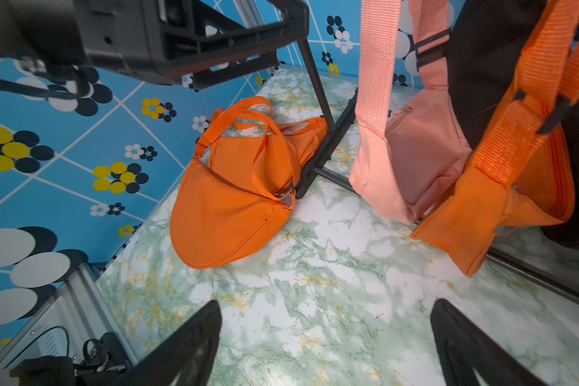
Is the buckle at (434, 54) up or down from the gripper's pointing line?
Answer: Move up.
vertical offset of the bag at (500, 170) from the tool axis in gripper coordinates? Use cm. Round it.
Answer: Shift 2 cm up.
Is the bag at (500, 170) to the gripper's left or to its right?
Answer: Right, that's it.
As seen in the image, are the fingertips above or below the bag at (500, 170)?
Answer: The fingertips appear below the bag at (500, 170) in the image.
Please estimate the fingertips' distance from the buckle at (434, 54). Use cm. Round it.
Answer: About 35 cm.
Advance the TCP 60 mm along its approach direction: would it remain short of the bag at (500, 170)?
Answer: yes
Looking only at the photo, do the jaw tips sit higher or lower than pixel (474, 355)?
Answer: In the photo, the jaw tips appear higher than pixel (474, 355).
